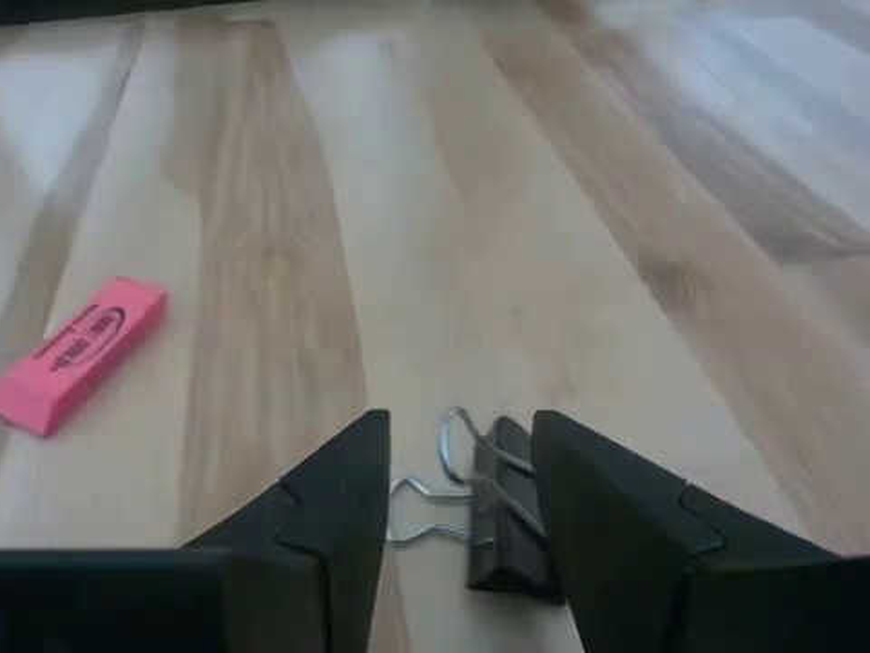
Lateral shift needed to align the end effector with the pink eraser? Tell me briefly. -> 101 millimetres to the left, approximately.
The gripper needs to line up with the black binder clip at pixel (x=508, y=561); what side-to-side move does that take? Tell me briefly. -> Roughly 8 millimetres to the right.
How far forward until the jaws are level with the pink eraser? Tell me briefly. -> 39 millimetres in the pointing direction.
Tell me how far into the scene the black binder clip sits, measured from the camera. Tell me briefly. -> Around 109 millimetres.
